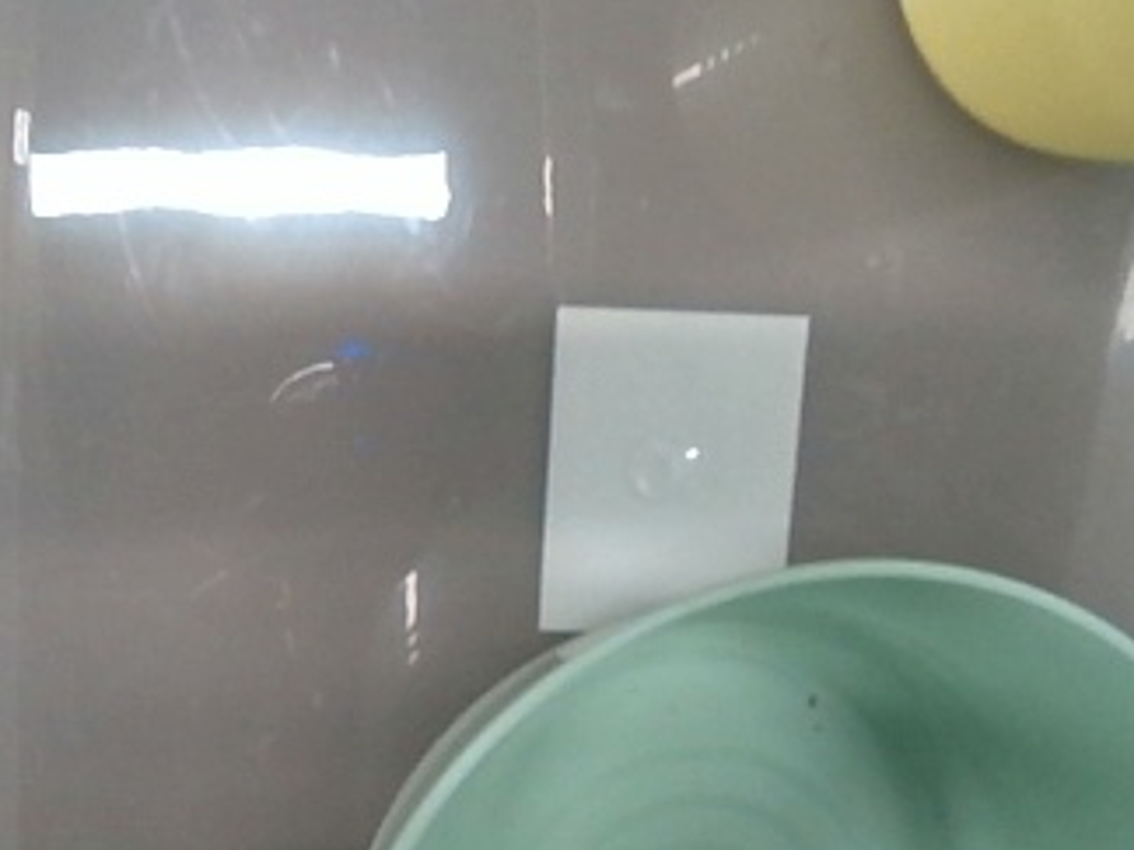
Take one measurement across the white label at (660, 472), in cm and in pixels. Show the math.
True span ≈ 3.5 cm
Opposite edges: (549, 466), (793, 481)
Span in the image = √((793 - 549)² + (481 - 466)²) = 244 px
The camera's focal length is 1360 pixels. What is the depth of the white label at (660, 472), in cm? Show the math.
Distance = focal length × true span / span in the image = 1360 × 3.5 / 244 = 19.5 cm
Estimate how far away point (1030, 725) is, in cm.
17.0
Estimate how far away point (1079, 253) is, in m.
0.189
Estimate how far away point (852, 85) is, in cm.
18.4
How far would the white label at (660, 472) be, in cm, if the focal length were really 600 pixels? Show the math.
Distance = focal length × true span / span in the image = 600 × 3.5 / 244 = 8.6 cm
